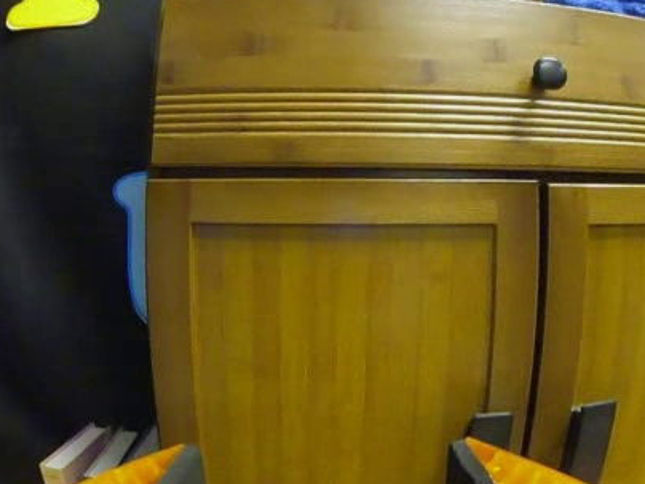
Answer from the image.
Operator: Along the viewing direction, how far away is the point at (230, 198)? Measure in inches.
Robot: 13.5 in.
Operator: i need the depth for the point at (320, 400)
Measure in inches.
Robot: 13.8 in.
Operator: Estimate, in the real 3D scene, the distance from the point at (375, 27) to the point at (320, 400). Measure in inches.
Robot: 12.2 in.
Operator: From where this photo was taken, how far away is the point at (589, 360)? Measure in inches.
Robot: 14.0 in.
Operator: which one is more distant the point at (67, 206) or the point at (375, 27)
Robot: The point at (67, 206).
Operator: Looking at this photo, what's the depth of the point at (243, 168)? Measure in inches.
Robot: 13.7 in.
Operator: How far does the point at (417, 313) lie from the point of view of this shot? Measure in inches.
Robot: 13.8 in.
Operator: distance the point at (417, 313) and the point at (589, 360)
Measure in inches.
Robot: 6.1 in.
